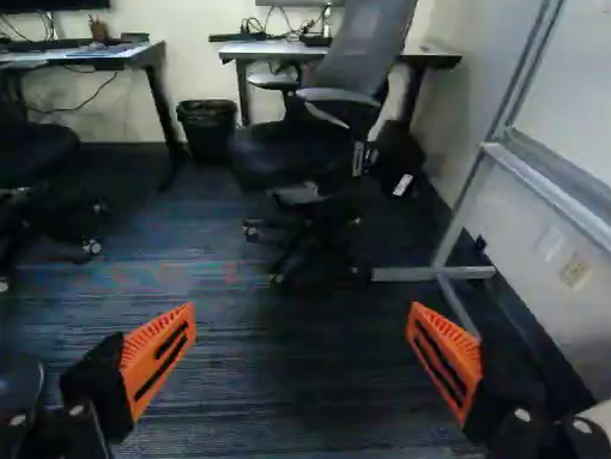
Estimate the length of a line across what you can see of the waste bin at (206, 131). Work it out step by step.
Physical size ~ 41.6 cm
Endpoints: (206, 100), (206, 163)
Size in pixels = 163 - 100 = 63 px
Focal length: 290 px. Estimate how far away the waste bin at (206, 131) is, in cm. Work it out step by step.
Distance = focal length * physical size / size in pixels = 290 * 41.6 / 63 = 191.5 cm
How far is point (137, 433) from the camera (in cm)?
84.6
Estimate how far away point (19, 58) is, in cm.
132.0
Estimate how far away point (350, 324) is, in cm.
113.2
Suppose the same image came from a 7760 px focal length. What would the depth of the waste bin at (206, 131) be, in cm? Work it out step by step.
Distance = focal length * physical size / size in pixels = 7760 * 41.6 / 63 = 5124.1 cm
